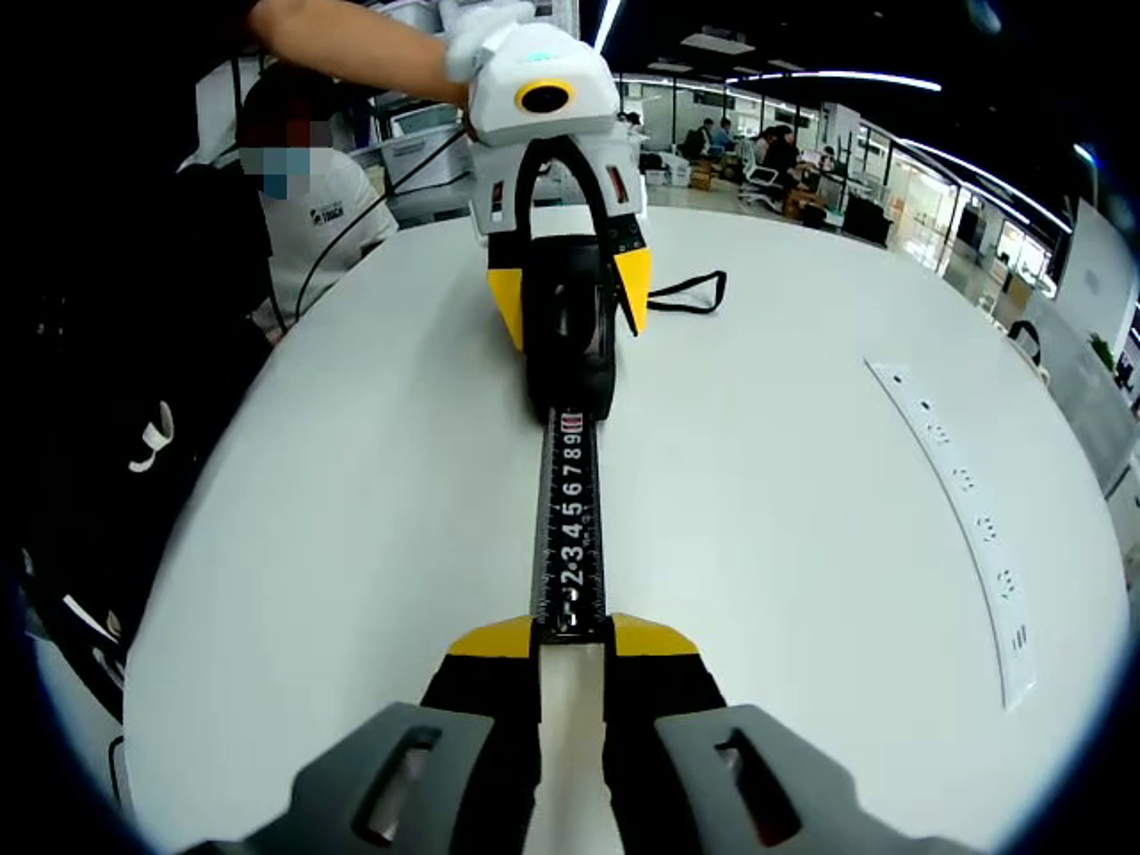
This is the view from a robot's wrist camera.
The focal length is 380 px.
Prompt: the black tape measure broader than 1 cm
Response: Yes

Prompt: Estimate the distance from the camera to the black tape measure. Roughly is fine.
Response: I'd estimate 13 cm.

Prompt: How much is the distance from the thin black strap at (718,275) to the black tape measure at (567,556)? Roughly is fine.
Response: Looks like 26 cm.

